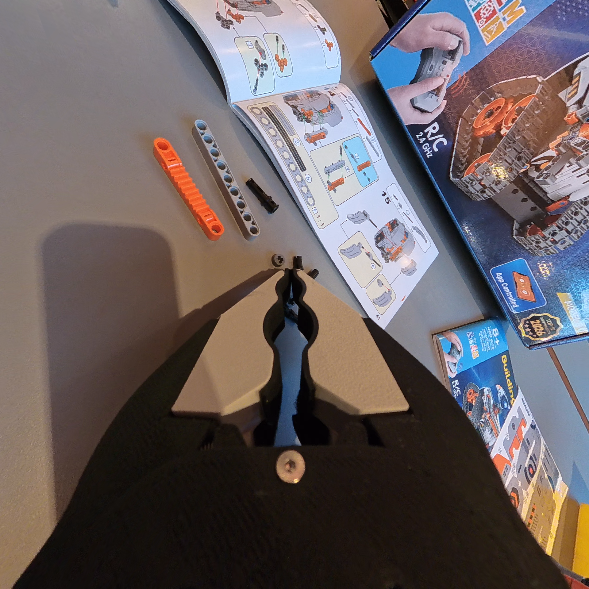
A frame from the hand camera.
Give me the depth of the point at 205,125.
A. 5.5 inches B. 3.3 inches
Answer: A
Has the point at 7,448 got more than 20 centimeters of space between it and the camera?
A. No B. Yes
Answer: A
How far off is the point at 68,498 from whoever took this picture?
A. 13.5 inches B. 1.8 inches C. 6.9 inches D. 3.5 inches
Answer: D
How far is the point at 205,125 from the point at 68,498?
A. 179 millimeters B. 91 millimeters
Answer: A
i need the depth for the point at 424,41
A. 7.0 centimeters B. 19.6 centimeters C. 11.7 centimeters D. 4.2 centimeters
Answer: B
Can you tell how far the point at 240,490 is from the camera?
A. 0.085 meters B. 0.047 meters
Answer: B
